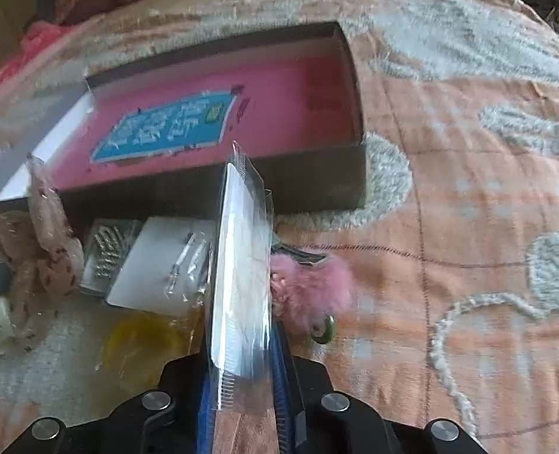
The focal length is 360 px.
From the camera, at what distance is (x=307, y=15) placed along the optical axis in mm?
464

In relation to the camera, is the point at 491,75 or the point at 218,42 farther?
the point at 218,42

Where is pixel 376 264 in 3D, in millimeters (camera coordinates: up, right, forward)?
(-18, 46, 167)

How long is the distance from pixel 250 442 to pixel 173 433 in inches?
2.94

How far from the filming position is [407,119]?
9.43 inches

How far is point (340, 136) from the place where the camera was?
9.10 inches

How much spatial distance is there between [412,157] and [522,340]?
12.6 centimetres

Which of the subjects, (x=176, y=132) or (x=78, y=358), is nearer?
(x=78, y=358)

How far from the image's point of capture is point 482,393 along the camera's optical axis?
0.119m

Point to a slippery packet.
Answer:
(240, 280)

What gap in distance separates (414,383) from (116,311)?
153mm

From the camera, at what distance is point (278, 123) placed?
0.841ft

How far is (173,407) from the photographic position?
0.230ft

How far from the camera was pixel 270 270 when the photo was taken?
0.468ft

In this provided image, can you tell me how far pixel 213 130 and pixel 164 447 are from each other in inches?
9.40

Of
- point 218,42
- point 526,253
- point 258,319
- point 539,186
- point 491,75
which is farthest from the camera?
point 218,42

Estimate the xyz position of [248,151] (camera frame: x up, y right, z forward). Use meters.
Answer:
(0.051, -0.020, 0.239)

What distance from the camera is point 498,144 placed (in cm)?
20.6
